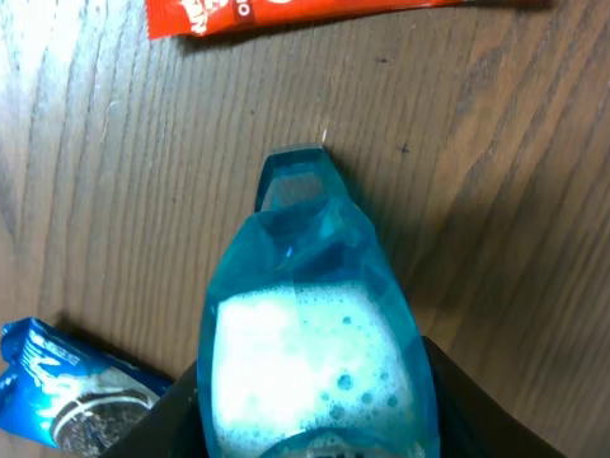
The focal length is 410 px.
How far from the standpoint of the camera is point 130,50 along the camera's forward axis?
0.164 metres

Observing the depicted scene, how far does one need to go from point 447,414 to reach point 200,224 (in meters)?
0.138

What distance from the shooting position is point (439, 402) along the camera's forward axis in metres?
0.075

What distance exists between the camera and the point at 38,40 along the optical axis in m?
0.162

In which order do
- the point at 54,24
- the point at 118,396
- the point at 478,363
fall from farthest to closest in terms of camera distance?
the point at 478,363, the point at 118,396, the point at 54,24

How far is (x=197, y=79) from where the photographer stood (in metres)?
0.167

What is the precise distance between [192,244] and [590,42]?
0.189 meters

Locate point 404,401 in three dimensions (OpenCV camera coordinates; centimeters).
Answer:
(1.6, 2.7, 6.5)

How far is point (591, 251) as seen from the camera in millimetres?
192

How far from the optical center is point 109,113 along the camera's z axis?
171 mm

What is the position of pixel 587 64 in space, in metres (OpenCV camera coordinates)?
(0.118, -0.069, 0.168)

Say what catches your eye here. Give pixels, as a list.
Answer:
- teal pouch (308, 337)

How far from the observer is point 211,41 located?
163mm

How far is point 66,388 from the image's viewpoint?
178 mm

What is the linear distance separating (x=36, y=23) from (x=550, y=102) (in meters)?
0.211

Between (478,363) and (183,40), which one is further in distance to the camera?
(478,363)

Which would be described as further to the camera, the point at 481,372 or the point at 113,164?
the point at 481,372

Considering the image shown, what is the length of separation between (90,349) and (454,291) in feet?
0.569
